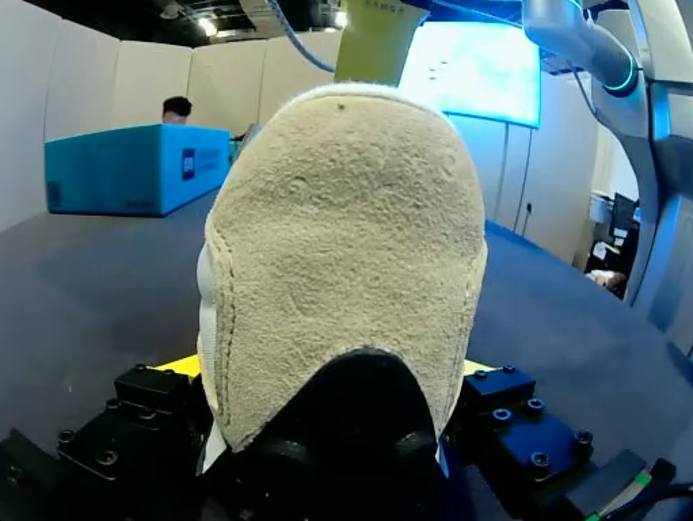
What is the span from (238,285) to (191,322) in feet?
0.463

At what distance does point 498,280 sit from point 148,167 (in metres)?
0.482

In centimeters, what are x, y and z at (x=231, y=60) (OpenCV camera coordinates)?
(-103.1, -182.6, 199.9)

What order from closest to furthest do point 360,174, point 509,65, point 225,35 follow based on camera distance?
1. point 360,174
2. point 509,65
3. point 225,35

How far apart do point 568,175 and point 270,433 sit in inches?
113.69

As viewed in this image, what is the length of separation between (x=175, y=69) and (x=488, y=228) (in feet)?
9.450

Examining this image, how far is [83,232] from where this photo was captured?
0.266 meters

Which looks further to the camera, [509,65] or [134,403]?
[509,65]

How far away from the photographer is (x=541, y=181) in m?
2.024

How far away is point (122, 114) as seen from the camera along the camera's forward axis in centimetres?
161.0

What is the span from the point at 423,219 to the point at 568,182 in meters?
2.861

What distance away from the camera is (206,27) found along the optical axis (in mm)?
3193

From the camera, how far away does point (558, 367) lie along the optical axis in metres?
0.151

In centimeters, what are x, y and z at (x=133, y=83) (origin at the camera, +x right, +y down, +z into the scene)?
(-178.9, -148.8, 157.6)

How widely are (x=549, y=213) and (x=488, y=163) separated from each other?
0.798m

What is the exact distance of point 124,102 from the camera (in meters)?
1.572

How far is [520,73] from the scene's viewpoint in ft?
3.805

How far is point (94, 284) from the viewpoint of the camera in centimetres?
17.2

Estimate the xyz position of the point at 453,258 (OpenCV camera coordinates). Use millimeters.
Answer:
(22, 0, 56)

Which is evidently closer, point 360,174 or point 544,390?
point 360,174

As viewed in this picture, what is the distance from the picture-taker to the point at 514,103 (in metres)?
1.250

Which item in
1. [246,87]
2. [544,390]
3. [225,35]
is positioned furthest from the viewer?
[225,35]

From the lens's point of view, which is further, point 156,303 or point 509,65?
point 509,65
